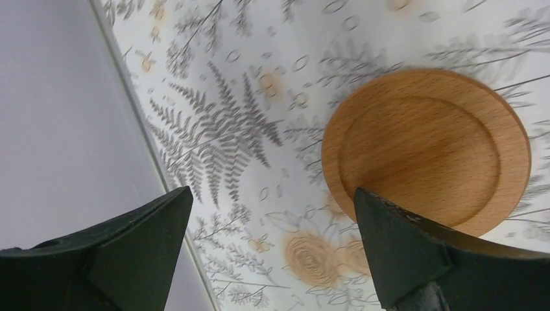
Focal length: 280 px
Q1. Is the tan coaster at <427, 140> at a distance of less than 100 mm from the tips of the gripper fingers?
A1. Yes

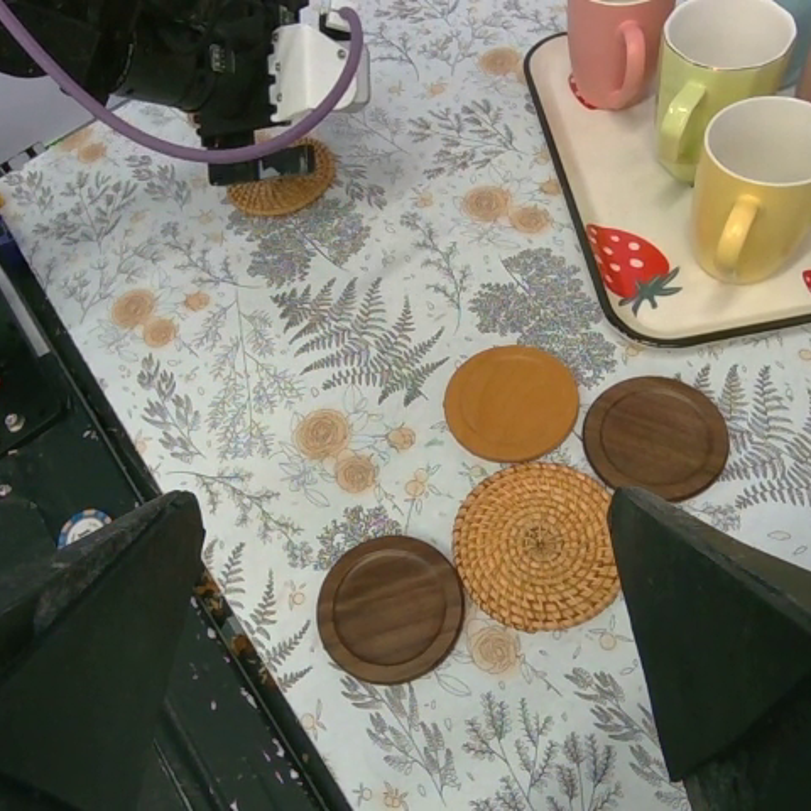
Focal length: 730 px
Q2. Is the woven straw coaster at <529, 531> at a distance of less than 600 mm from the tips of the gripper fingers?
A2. Yes

